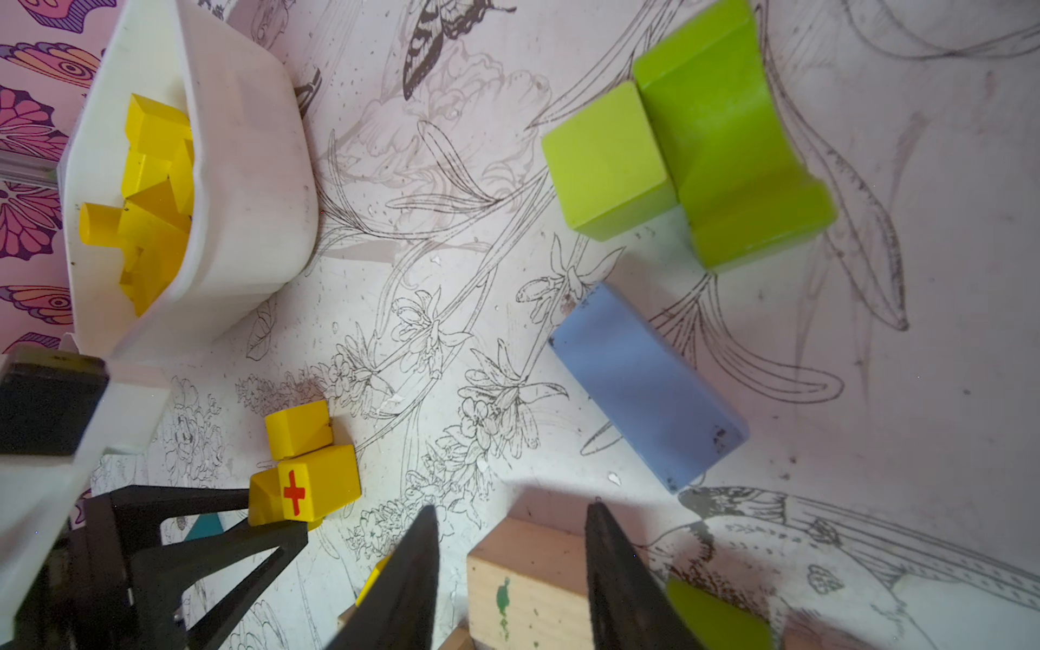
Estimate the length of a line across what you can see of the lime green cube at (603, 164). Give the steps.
Actual span ~ 3.0 cm
Edge pixels: (553, 184), (658, 144)
Apparent span = sqrt((658 - 553)**2 + (184 - 144)**2) = 112 px
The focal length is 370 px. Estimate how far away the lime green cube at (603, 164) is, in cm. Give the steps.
Depth = focal length * actual span / apparent span = 370 * 3.0 / 112 = 9.9 cm
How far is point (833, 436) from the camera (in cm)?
10.4
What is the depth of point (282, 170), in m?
0.195
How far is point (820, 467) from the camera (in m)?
0.106
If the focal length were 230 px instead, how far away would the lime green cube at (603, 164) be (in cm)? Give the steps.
Depth = focal length * actual span / apparent span = 230 * 3.0 / 112 = 6.2 cm
